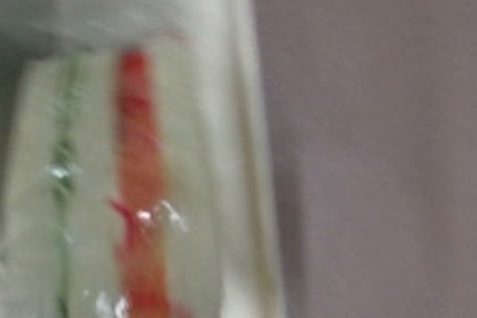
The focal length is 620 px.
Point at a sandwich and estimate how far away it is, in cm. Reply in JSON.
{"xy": [115, 277], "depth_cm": 12.7}
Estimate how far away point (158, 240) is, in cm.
13.1
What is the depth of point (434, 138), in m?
0.200
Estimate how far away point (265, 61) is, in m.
0.193
